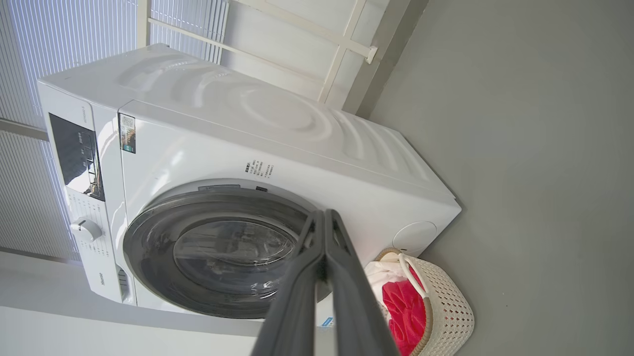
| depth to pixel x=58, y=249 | 163.7 cm |
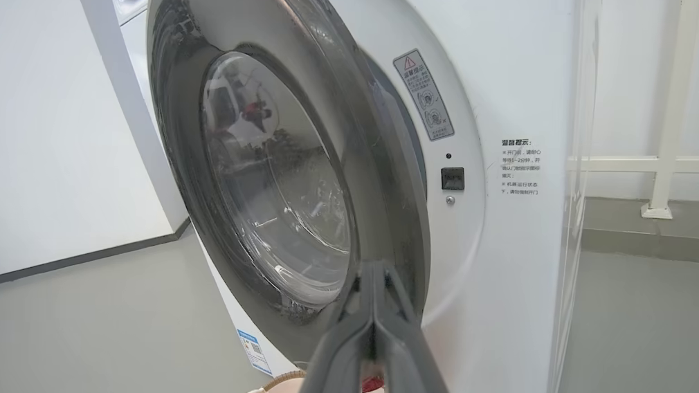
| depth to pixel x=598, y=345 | 64.3 cm |
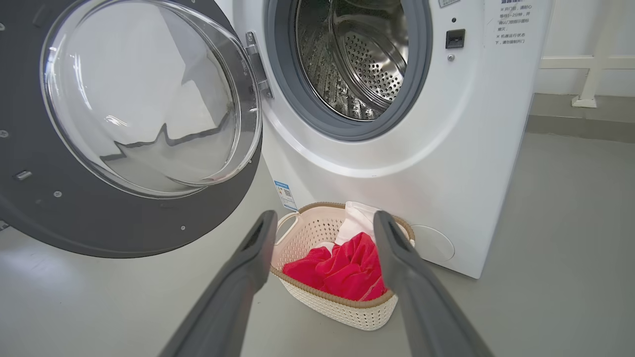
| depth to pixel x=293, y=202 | 76.4 cm |
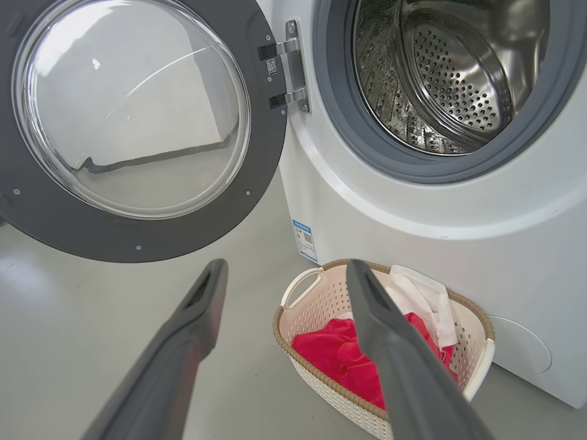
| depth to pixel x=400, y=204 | 47.7 cm |
